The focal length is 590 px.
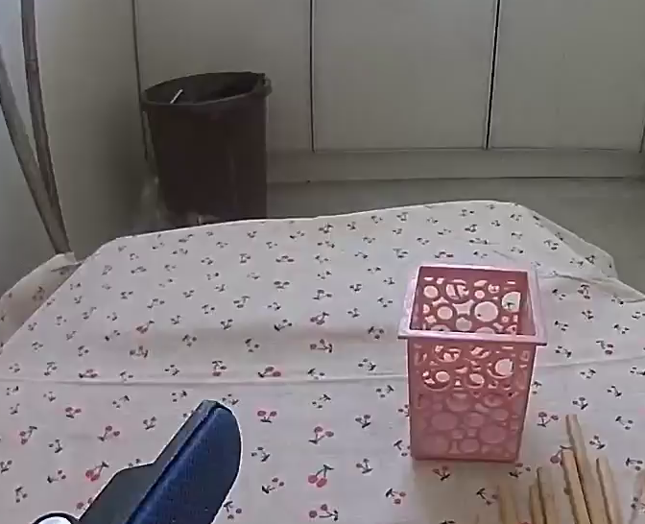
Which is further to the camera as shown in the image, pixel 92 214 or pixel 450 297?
pixel 92 214

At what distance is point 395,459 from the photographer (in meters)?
0.36

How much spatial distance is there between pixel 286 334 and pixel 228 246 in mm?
166

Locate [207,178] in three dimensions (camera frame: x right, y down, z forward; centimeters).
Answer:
(-21.7, -15.1, 108.1)

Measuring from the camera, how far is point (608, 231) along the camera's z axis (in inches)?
44.86

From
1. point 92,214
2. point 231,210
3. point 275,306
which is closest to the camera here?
point 275,306

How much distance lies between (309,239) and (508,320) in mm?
280

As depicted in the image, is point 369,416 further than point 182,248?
No

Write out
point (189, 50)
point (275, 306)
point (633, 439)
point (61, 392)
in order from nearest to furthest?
1. point (633, 439)
2. point (61, 392)
3. point (275, 306)
4. point (189, 50)

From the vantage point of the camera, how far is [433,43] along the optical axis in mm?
1211

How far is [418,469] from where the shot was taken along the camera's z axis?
35.0cm

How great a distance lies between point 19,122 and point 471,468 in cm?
58.5

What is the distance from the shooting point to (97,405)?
41.9cm

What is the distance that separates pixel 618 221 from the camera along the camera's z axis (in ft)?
3.86

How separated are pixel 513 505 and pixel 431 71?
3.599ft

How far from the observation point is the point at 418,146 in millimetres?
1343

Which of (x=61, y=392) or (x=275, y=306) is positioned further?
(x=275, y=306)

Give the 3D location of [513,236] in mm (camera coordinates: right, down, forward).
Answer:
(195, -26, 585)

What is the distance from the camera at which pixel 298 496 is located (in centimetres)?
34.0

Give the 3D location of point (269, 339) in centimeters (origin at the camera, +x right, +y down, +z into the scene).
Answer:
(-4.4, 6.1, 47.0)

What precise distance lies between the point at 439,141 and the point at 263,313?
952 mm

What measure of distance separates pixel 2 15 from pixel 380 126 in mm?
866

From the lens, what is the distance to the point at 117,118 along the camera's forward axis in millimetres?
1168
